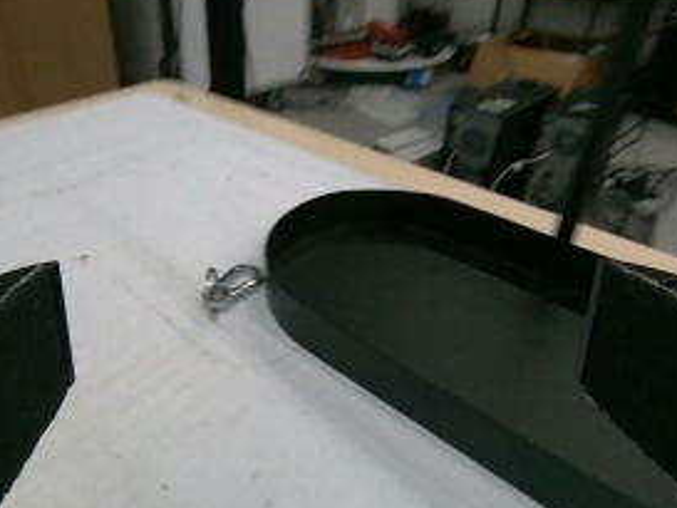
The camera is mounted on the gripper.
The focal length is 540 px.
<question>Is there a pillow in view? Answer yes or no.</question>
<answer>no</answer>
